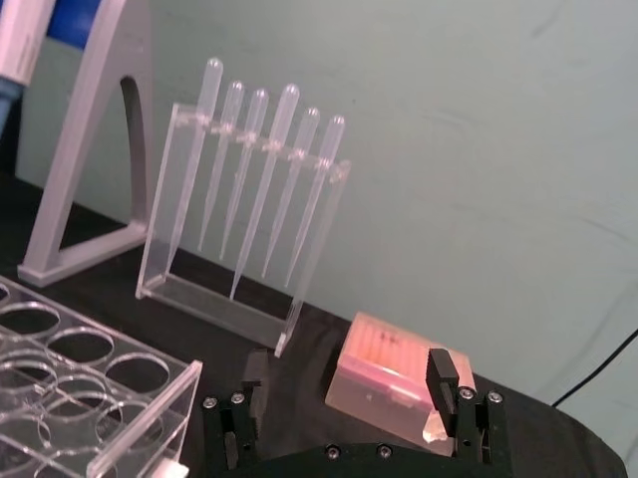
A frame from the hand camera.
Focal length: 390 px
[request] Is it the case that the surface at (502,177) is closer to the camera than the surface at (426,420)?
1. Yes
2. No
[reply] 2
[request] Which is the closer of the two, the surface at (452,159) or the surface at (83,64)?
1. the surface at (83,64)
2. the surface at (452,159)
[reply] 1
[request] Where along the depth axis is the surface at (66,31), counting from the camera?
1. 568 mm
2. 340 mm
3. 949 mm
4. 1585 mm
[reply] 2
